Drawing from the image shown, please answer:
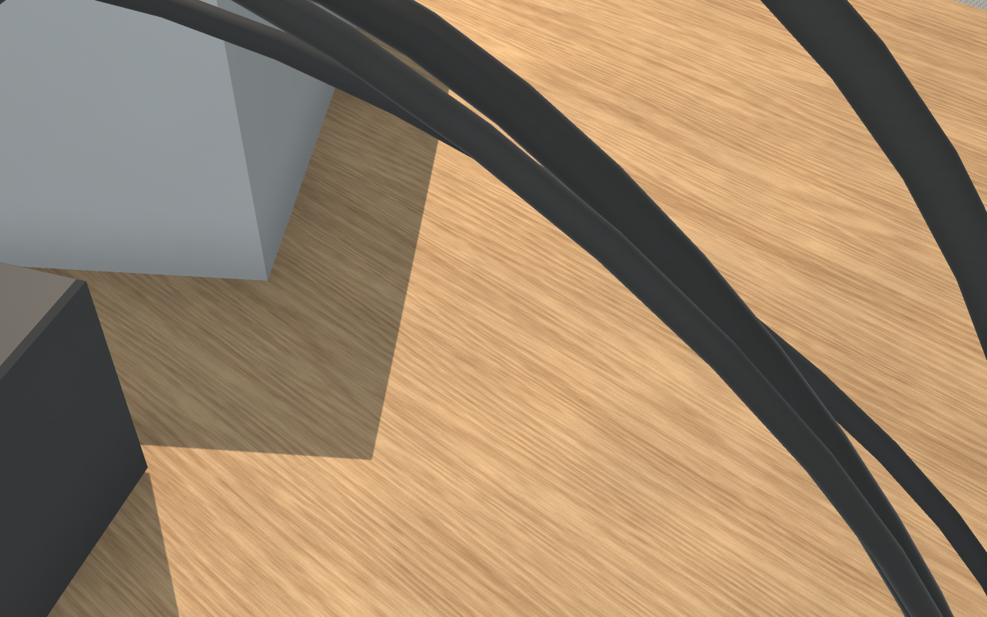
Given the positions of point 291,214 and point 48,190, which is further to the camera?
point 291,214

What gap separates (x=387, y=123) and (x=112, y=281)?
0.598 feet

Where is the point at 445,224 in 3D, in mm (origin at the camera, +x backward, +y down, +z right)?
(-562, -43, -25)

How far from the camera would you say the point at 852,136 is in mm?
621

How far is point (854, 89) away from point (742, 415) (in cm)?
28.0

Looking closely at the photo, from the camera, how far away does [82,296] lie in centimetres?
37.6

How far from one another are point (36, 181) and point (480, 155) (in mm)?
403

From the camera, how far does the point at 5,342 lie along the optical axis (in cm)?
35.1

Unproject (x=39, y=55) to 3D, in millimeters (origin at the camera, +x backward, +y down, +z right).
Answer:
(-455, -104, -187)

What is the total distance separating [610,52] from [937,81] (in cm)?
19.7

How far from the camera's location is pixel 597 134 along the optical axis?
0.62m

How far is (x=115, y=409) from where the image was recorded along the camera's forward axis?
0.41 m

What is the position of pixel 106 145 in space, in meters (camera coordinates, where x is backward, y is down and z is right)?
(-0.483, -0.071, -0.169)

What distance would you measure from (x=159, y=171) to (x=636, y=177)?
24.7 cm

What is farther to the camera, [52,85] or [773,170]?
[773,170]

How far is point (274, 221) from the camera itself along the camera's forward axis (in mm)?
536

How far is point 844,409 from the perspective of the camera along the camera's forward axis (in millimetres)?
261

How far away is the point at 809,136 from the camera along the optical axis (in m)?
0.62

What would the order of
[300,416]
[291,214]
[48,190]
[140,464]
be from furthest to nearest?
[291,214]
[48,190]
[300,416]
[140,464]

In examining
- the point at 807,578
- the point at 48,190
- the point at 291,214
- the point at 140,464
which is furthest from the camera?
the point at 291,214

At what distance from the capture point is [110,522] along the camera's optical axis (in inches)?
16.70

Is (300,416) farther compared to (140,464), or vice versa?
(300,416)

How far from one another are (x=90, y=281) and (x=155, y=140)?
0.09m
